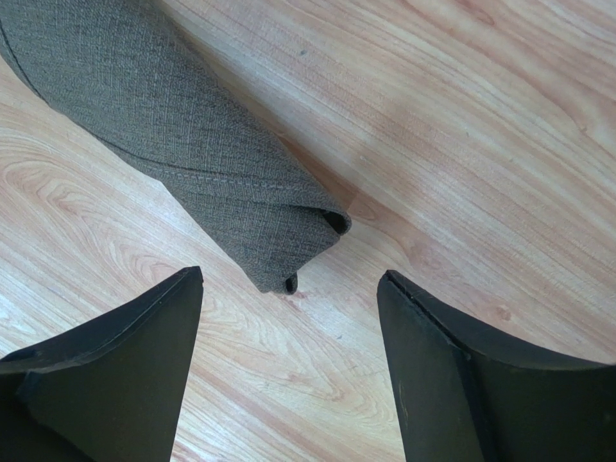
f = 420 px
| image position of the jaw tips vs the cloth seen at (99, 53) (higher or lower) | lower |
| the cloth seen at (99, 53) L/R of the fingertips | left |
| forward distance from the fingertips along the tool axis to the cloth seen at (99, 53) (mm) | 94 |
